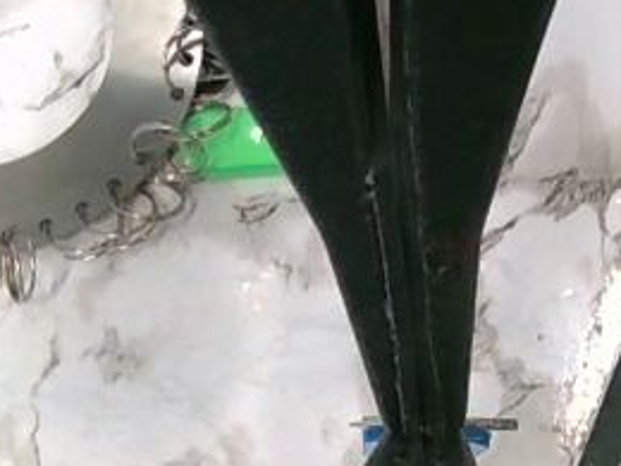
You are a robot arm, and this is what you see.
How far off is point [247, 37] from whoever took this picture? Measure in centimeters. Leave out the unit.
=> 9.1
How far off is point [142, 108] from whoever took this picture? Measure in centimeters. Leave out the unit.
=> 30.0
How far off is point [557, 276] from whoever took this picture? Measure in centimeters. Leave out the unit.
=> 29.1
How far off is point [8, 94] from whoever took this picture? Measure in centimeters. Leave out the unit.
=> 31.0
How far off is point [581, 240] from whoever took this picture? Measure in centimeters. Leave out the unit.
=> 29.4
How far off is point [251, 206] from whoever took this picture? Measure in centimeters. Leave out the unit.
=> 29.9
